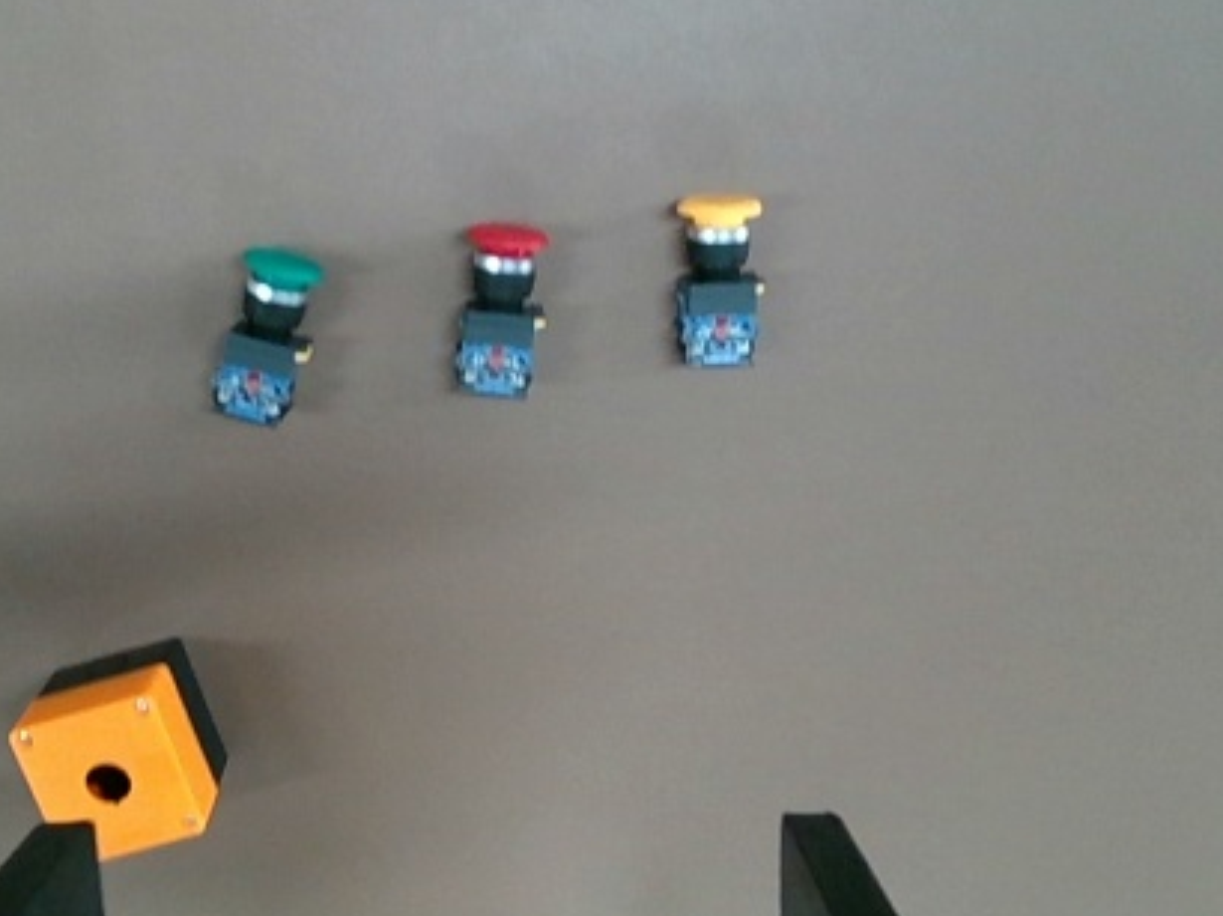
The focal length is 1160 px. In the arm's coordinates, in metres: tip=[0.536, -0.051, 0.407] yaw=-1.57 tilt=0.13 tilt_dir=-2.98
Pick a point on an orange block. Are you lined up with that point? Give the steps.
Orange block: pixel (114, 747)
Where the gripper would land: (467, 343)
Gap right in the picture ≈ -0.169 m
Gap up in the picture ≈ -0.184 m
Picture right, in the arm's axes = (cos(yaw), sin(yaw)) = (cos(-1.57), sin(-1.57)) = (0.001, -1.000)
Picture up, in the arm's axes = (-sin(yaw), cos(yaw)) = (1.000, 0.001)
Move = gap right × picture right + gap up × picture up = -0.169 × (0.001, -1.000) + (-0.184) × (1.000, 0.001) = (-0.184, 0.169) m
New position = tip + move = (0.536, -0.051) + (-0.184, 0.169) = (0.352, 0.118) m
Distance to move = √((-0.184)² + 0.169²) = 0.250 m
Lined up (within 0.02 m)? 0.250 ≥ 0.02, so no
